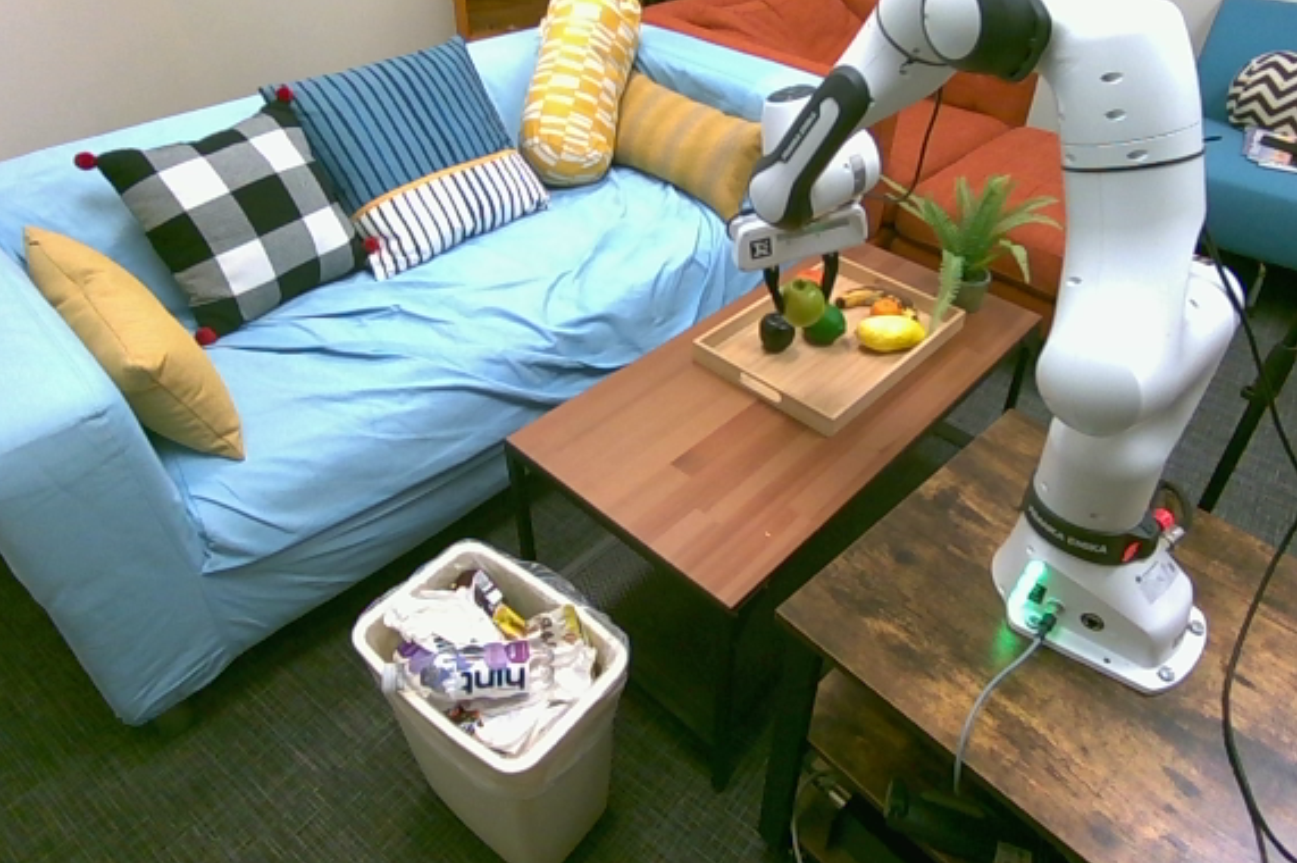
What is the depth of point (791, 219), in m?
1.105
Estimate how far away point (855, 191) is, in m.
1.144
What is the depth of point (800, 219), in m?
1.103
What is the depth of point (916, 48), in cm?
90.9
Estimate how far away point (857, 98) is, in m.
0.959
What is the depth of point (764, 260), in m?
1.306
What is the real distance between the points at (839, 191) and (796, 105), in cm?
13.1
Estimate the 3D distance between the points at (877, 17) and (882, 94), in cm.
7.8
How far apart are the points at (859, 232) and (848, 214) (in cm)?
4.0
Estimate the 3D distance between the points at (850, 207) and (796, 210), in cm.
21.3
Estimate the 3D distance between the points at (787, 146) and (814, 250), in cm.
28.5
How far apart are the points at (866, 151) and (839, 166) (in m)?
0.048
